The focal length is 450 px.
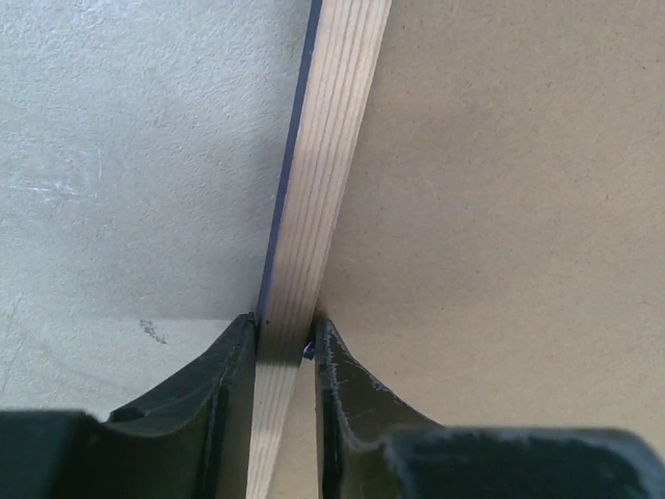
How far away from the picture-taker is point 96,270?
0.135 m

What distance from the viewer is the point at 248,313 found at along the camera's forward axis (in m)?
0.152

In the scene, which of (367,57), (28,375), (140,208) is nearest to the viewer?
(367,57)

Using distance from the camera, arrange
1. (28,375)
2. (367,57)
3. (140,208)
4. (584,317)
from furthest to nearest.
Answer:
(584,317) > (28,375) > (140,208) > (367,57)

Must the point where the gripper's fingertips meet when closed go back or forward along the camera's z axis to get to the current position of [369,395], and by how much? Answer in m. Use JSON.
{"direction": "back", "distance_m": 0.066}

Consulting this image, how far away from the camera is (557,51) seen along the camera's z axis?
4.98 inches

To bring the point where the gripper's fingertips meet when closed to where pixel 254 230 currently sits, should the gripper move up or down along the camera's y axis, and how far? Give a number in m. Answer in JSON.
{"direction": "up", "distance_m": 0.032}

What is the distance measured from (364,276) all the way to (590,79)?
0.292 ft

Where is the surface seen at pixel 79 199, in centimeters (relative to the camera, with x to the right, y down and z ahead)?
(-7.3, -1.4, 12.4)

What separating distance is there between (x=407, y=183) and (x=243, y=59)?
0.195 feet

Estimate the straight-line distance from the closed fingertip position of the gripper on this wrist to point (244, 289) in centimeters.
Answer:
1.9

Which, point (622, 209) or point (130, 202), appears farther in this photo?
point (622, 209)

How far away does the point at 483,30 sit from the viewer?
0.120 m

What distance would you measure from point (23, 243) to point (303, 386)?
10.7cm

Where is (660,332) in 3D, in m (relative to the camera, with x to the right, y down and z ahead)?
(0.137, 0.035, 0.191)

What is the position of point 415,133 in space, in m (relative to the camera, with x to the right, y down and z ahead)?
(0.024, -0.034, 0.131)

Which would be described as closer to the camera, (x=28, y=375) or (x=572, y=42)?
(x=572, y=42)

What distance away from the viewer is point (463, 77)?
12.6 centimetres

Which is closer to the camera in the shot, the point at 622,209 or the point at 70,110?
the point at 70,110

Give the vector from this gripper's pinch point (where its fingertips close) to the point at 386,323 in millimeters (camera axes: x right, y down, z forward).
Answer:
(35, 2, 17)

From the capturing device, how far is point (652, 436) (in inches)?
9.02

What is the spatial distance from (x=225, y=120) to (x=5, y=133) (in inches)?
2.27

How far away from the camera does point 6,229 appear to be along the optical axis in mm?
124

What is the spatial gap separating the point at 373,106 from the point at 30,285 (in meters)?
0.118

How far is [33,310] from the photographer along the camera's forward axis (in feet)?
0.455

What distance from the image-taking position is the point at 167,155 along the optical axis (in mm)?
122

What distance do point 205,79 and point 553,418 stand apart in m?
0.205
